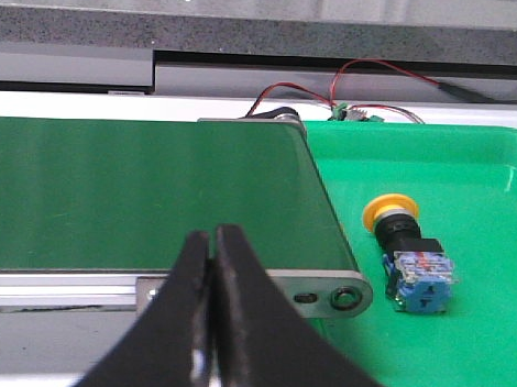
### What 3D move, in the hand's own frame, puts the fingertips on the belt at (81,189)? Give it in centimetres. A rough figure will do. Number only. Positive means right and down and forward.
(-8, 8, 18)

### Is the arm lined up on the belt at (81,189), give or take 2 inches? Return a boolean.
false

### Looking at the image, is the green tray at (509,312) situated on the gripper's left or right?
right

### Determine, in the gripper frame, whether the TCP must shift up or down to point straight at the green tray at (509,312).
down

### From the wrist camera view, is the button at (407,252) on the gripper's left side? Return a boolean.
false

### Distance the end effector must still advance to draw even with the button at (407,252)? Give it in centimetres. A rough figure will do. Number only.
19

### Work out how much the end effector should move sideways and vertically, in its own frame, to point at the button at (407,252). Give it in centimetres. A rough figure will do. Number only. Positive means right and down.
(12, 12)

